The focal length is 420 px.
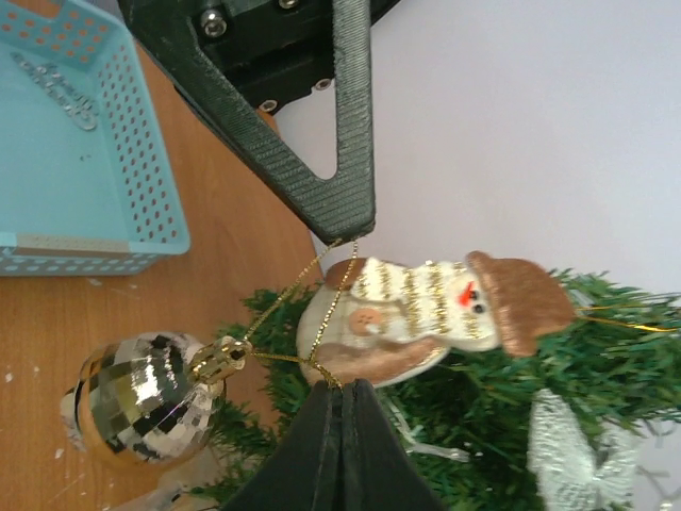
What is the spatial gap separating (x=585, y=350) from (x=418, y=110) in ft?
1.83

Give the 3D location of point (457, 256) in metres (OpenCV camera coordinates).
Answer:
(0.171, 0.004, 0.610)

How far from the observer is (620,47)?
0.52m

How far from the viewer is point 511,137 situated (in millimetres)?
587

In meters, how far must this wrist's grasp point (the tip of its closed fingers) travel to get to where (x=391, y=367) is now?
0.07

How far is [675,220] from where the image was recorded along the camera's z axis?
18.34 inches

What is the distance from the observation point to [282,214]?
710 millimetres

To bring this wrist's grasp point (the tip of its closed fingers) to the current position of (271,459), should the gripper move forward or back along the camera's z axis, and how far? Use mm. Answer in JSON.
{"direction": "back", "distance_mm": 36}

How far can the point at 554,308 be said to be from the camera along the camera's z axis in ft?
0.56

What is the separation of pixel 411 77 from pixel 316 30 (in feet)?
2.11

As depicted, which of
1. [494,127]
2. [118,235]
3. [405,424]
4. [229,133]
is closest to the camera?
[229,133]

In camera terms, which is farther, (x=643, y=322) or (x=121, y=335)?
(x=121, y=335)

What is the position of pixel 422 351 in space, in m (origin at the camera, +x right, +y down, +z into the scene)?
(0.033, 0.040, 0.168)

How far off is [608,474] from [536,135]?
48.8 cm

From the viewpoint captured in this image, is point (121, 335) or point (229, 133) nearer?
point (229, 133)

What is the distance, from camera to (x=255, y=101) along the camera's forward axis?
13.8 cm

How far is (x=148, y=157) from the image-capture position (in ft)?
1.42

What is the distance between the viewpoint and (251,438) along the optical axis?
257 millimetres

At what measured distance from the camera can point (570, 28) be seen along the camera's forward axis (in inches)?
22.05

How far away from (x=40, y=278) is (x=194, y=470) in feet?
0.69

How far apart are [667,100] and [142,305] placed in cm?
63.5

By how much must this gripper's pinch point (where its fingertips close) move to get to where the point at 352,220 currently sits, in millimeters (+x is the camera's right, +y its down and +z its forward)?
(2, -41, 12)

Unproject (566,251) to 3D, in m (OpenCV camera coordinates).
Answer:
(0.288, -0.002, 0.526)

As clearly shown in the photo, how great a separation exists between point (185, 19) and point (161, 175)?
1.144ft

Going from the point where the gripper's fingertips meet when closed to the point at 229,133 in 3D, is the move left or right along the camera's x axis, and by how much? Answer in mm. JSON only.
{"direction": "left", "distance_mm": 30}

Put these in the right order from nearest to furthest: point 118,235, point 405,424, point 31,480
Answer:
point 405,424, point 31,480, point 118,235
